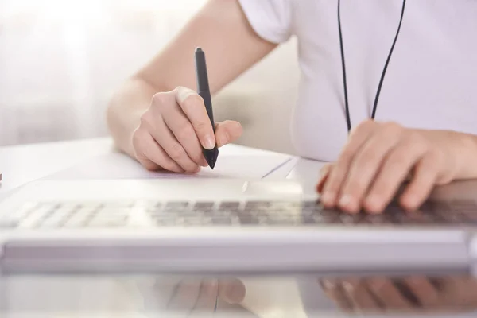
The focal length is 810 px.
How far back from the lens is the black stylus pen at (207, 102)?

approximately 978 mm

How long is the black stylus pen at (207, 102) please?

approximately 145 mm

